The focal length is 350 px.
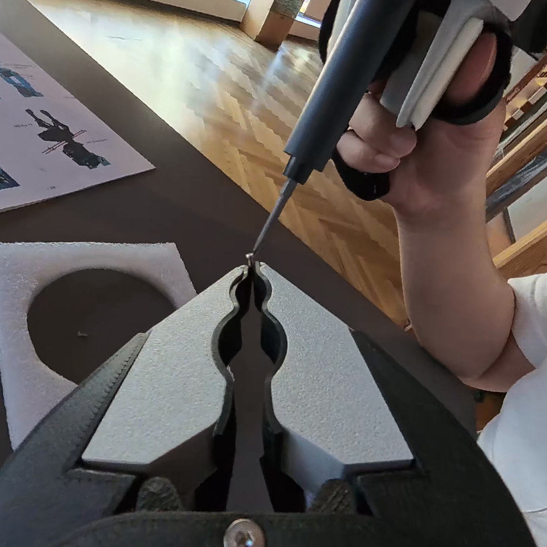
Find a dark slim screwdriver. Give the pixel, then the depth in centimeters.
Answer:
(348,53), 11.7 centimeters

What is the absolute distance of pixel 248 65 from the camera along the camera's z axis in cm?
461.5

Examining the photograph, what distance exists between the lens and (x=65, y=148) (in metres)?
0.29

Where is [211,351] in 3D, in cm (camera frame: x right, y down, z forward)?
(-1.6, 2.1, 8.8)

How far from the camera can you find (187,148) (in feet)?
1.30

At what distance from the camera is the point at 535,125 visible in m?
4.72

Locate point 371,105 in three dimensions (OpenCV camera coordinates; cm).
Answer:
(5.1, -8.8, 19.6)

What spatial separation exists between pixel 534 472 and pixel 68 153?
41.6 cm

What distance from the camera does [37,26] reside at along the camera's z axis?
398 mm

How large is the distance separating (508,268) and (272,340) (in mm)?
2277

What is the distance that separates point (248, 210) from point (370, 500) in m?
0.34

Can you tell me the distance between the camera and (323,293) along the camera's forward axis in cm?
35.1

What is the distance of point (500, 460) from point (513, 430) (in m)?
0.03

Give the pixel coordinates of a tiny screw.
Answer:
(250, 255)

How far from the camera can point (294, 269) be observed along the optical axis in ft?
1.15

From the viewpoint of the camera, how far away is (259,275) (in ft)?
0.40
